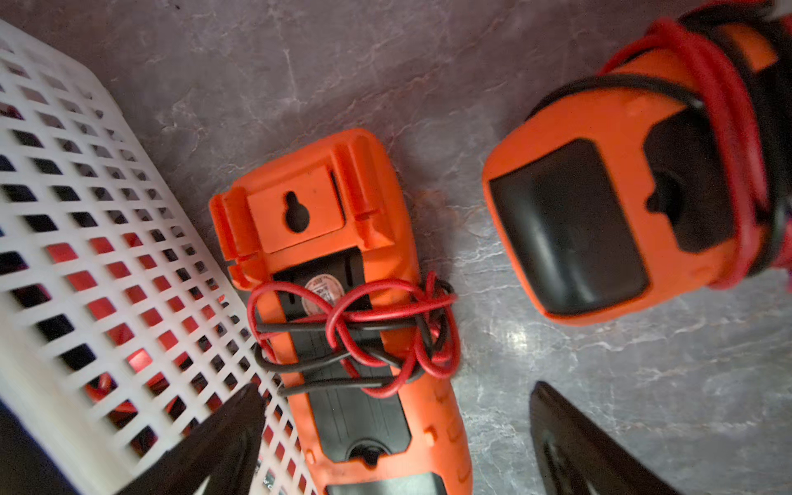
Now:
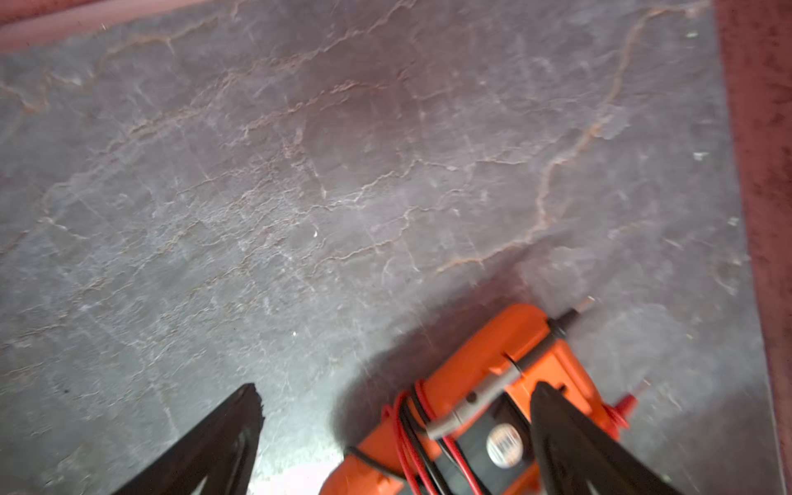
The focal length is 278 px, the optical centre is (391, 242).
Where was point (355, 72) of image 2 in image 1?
out of view
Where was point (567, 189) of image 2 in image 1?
out of view
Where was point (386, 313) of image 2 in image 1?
out of view
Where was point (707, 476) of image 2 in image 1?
out of view
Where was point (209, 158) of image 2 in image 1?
out of view
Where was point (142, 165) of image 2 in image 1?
out of view
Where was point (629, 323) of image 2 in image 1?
out of view
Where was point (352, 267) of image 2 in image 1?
out of view
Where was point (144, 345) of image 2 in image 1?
out of view
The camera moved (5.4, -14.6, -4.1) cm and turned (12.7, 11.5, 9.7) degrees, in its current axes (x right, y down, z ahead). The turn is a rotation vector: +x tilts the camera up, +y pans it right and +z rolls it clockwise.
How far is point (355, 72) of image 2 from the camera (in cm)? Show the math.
In image 1: out of view, so can't triangulate
Estimated depth ≈ 17.3 cm
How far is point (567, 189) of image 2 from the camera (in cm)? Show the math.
In image 1: out of view, so can't triangulate
Estimated depth ≈ 18.7 cm
